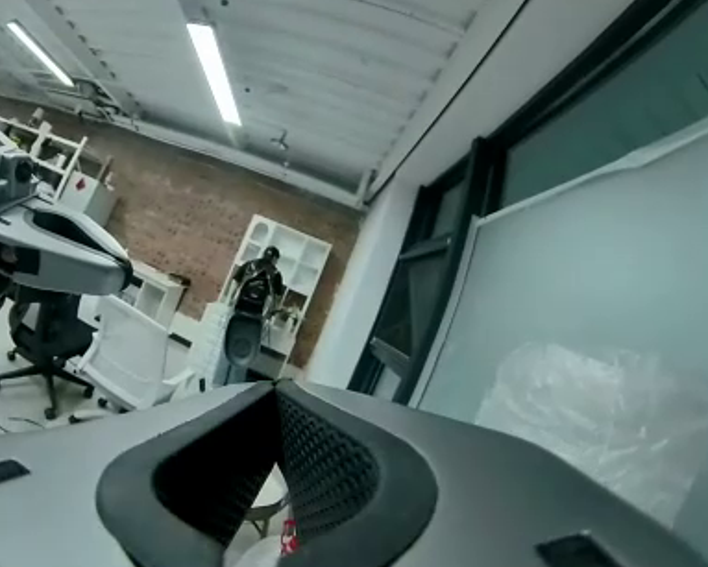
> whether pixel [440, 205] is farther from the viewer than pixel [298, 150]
No
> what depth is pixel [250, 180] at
3.27 meters
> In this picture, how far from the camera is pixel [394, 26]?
1.28 meters
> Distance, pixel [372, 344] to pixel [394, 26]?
2.29 meters
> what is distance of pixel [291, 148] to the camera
3.16 meters
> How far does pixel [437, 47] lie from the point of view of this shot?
1.35 meters
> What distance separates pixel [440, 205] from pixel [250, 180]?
2.35 meters
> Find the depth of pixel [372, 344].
2.39 meters
